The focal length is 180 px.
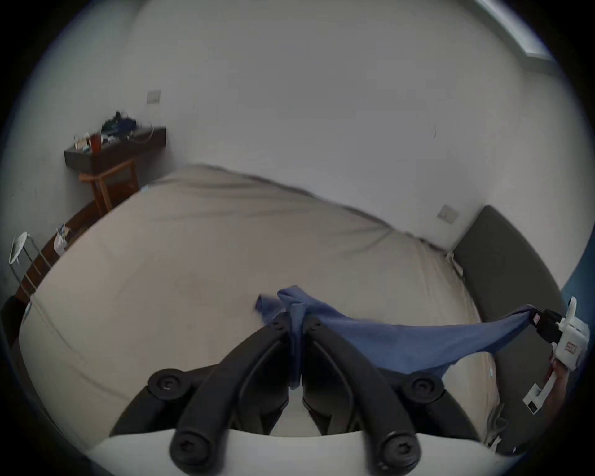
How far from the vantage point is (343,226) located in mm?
845

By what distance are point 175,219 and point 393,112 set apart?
3.595ft

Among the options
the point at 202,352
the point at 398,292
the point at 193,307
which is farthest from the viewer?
the point at 398,292

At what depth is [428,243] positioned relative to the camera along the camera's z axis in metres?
1.042

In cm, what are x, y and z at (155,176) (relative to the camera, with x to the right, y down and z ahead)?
(-120.1, -52.2, 110.7)

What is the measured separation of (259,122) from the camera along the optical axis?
2.626 feet

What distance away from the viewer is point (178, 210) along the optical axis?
23.85 inches

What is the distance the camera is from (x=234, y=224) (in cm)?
63.9

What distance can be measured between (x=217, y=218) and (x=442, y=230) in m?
1.360

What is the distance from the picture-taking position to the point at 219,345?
32.0 cm

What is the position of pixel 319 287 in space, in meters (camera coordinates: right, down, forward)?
(0.067, 0.151, 0.526)

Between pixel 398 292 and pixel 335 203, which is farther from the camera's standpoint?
pixel 335 203

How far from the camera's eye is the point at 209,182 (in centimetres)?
82.3

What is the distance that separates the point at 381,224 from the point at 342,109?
0.696 meters

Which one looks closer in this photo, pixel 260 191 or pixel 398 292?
pixel 398 292

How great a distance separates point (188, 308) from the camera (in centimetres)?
35.8

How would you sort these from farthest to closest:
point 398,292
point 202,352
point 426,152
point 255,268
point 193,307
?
point 426,152 > point 398,292 > point 255,268 > point 193,307 > point 202,352

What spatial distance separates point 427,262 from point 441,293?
0.732 feet

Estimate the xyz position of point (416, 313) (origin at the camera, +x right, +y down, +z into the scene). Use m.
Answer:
(0.450, 0.282, 0.531)

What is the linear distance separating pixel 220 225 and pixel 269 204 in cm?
27.0

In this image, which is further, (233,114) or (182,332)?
(233,114)

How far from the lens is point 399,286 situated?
620mm

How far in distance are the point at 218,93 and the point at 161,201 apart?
0.681m
